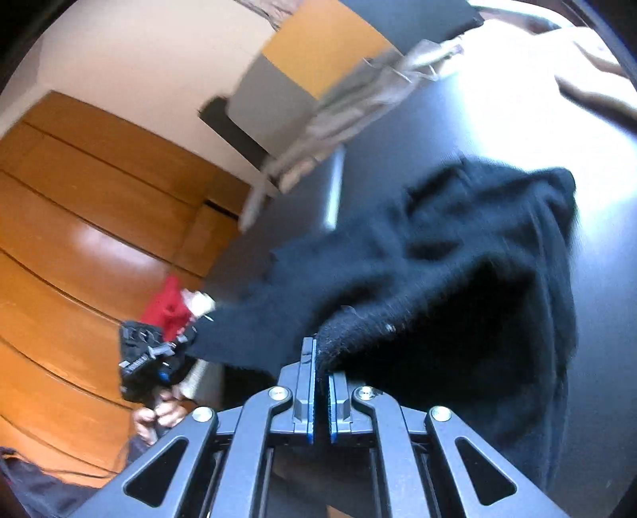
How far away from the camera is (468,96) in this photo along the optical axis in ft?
0.667

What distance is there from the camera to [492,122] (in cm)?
16.9

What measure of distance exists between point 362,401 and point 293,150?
921 mm

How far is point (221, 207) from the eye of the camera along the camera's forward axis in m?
1.331

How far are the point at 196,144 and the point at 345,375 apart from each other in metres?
1.628

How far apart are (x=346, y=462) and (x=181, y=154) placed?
166.6 cm

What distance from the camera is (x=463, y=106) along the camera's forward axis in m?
0.209

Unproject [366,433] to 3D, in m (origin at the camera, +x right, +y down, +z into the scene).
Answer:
(0.015, 0.048, 0.064)

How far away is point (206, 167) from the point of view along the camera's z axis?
1.339 m

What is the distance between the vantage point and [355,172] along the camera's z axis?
0.345 metres

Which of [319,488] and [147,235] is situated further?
[147,235]

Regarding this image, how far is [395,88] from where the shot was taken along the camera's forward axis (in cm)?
50.2

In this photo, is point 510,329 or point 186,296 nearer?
point 510,329

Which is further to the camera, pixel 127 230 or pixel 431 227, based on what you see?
pixel 127 230

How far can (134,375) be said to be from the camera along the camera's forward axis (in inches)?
9.46

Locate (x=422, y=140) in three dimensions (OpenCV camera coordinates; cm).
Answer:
(13.1, -17.1, 25.1)

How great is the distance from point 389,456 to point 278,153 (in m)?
1.157
